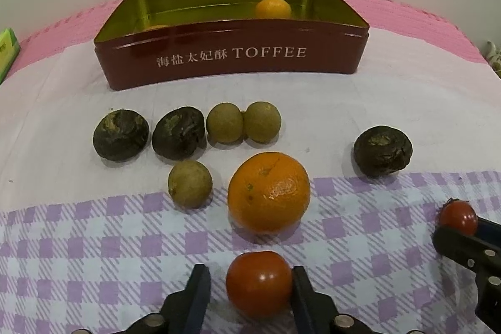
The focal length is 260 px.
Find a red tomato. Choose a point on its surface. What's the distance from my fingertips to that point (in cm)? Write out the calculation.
Where the fingertips would meet: pixel (248, 271), depth: about 13.1 cm
Red tomato: pixel (259, 285), depth: about 10.3 cm
Ahead = object depth - fingertip depth = 10.3 - 13.1 = -2.8 cm
Right of the fingertips: about 0.5 cm
Down from the fingertips: about -0.1 cm
Total distance = sqrt(ahead^2 + right^2 + down^2) = sqrt((-2.8)^2 + 0.5^2 + (-0.1)^2) = 2.8 cm
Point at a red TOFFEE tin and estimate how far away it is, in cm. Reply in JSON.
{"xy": [230, 61], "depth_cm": 18.8}
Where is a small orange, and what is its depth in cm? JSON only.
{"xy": [274, 9], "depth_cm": 21.9}
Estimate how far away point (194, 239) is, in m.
0.138
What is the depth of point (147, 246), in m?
0.136
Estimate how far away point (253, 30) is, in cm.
16.4
